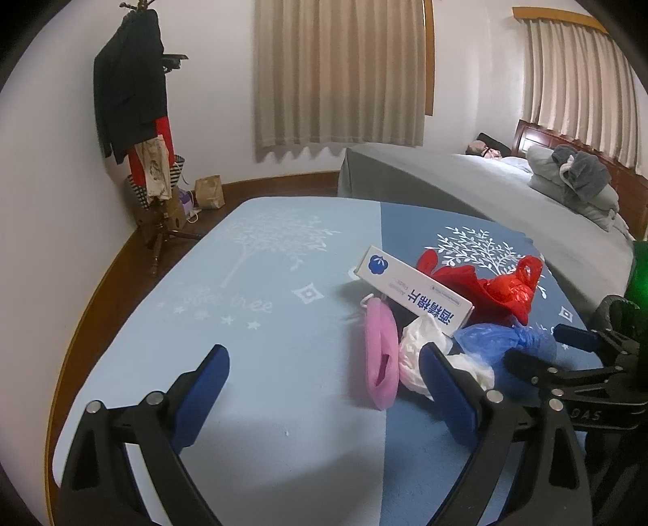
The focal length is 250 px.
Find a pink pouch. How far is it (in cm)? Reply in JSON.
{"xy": [381, 356], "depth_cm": 15.2}
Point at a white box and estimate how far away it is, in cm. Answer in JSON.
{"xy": [413, 295], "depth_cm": 18.7}
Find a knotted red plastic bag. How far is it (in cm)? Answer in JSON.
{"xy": [514, 291], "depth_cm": 19.8}
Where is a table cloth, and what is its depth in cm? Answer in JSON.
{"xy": [259, 308], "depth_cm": 23.6}
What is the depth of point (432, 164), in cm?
107.8
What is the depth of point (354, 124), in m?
1.80
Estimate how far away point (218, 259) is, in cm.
30.4
